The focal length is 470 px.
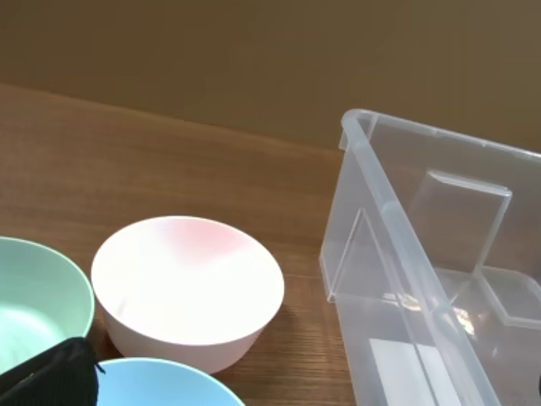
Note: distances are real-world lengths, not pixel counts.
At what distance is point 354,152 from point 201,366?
16.8cm

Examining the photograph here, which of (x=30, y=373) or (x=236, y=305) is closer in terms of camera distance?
(x=30, y=373)

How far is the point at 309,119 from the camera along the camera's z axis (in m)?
0.617

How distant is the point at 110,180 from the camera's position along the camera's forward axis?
0.456m

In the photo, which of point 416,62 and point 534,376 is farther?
point 416,62

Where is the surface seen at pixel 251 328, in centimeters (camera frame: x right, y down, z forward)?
(-1.0, 7.4, 28.0)

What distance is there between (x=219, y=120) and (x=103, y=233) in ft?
0.875

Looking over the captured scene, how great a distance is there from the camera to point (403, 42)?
565 mm

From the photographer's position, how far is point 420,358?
209 mm

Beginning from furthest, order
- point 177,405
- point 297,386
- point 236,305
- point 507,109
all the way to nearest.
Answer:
point 507,109 > point 236,305 > point 297,386 > point 177,405

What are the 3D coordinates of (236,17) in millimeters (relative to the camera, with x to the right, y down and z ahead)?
(-39, -216, 545)

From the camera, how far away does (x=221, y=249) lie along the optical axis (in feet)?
1.153

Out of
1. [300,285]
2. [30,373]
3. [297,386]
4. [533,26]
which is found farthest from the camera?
[533,26]

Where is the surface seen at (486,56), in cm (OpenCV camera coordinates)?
(28.3, -19.3, 57.7)

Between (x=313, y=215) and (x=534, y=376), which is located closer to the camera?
(x=534, y=376)

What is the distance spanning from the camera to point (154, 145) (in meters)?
0.535

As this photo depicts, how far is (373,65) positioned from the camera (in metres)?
0.580

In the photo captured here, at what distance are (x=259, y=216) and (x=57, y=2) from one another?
1.081 ft

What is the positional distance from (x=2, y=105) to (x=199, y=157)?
0.714 feet

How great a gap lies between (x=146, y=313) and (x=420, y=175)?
0.254m

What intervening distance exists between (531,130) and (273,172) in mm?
396

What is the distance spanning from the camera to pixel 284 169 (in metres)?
0.558

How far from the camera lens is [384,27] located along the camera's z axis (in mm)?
555
